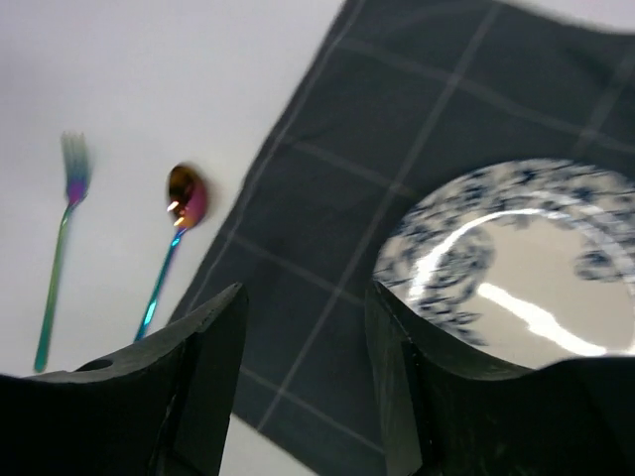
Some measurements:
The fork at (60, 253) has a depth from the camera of 35 cm.
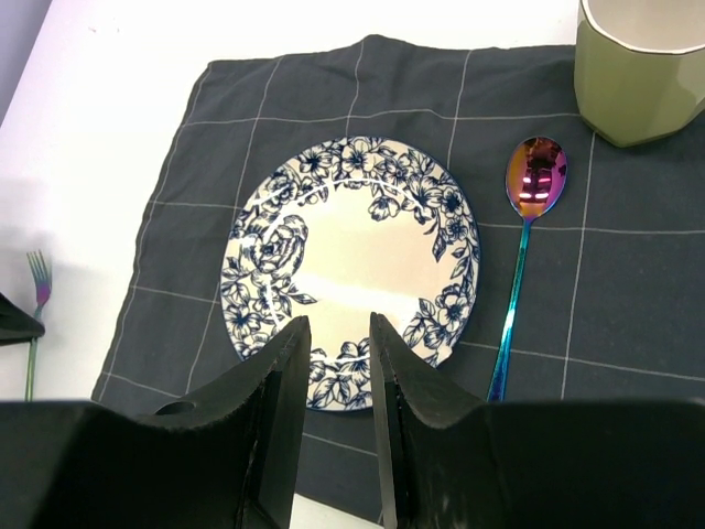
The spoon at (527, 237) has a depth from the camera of 30 cm.
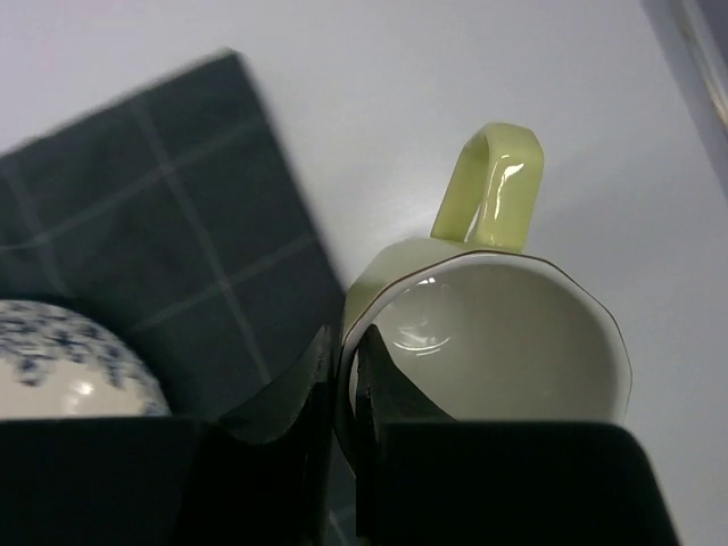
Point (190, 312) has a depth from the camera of 30 cm.
